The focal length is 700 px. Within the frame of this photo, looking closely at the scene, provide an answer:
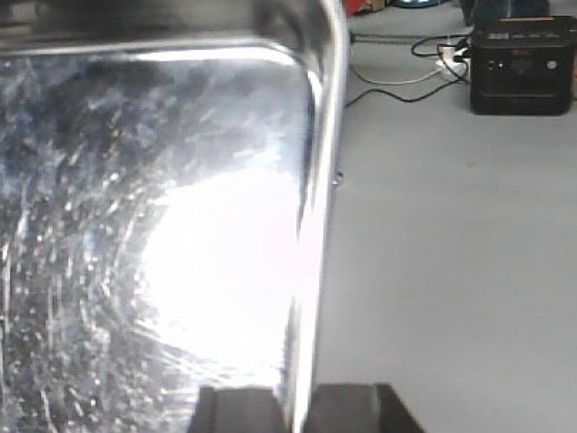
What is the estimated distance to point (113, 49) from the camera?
202 mm

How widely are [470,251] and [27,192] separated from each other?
172.0 centimetres

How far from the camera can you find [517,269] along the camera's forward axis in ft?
5.681

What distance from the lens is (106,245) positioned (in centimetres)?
18.1

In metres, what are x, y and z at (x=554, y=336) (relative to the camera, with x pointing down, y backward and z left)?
(0.258, -1.508, -0.569)

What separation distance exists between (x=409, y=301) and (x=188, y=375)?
60.13 inches

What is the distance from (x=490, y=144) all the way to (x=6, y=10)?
222.7cm

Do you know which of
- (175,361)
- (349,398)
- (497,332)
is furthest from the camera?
(497,332)

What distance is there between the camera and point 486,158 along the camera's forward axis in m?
2.227

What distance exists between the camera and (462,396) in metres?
1.318

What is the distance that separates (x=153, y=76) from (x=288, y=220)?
0.059 metres

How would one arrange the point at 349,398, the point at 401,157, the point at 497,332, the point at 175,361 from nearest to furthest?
the point at 349,398 → the point at 175,361 → the point at 497,332 → the point at 401,157

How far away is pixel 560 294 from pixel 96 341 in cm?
159.8

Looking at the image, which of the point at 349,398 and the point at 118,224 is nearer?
the point at 349,398

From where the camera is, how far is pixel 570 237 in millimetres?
1836

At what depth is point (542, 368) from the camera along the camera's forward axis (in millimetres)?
1358

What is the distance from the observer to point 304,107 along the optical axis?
18.4 centimetres

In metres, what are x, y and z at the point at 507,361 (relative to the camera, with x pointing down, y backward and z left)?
(0.283, -1.373, -0.428)

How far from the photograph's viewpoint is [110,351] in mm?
170

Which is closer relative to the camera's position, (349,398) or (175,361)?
(349,398)

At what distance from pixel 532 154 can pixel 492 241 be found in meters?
0.489

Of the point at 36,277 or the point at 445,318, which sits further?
the point at 445,318

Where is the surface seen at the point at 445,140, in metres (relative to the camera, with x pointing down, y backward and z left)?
(-0.258, -2.404, -0.531)
